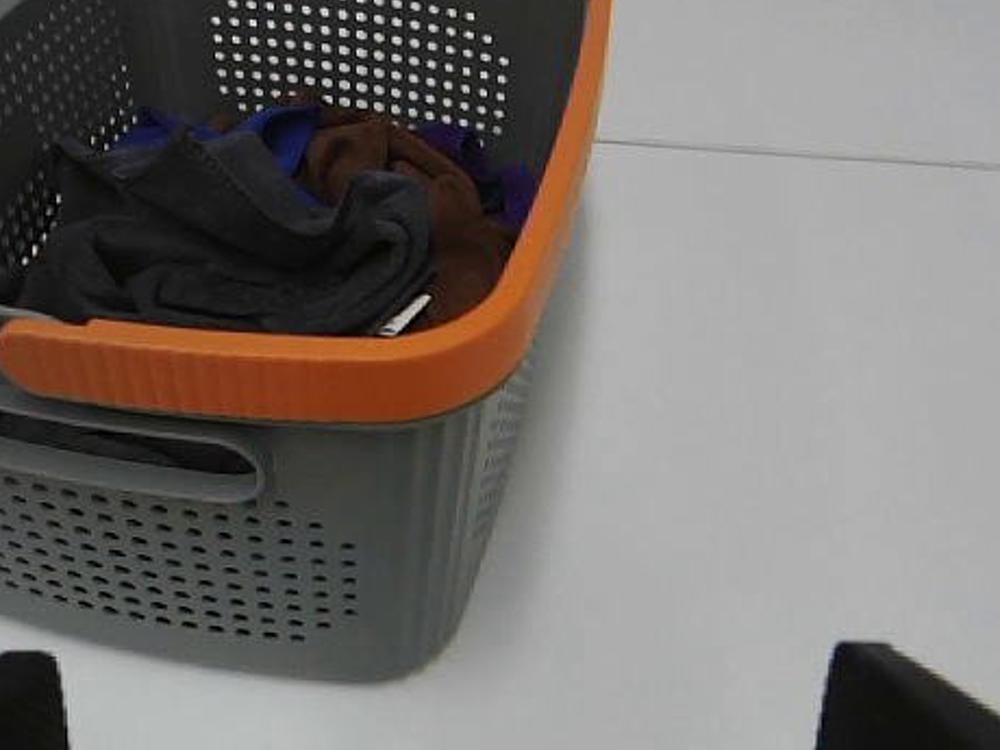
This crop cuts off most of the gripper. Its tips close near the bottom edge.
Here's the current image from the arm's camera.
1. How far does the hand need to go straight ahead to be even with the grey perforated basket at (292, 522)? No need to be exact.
214mm.
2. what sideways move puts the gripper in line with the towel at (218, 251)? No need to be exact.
Left by 90mm.
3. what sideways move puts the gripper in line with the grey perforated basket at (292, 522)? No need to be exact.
Left by 45mm.
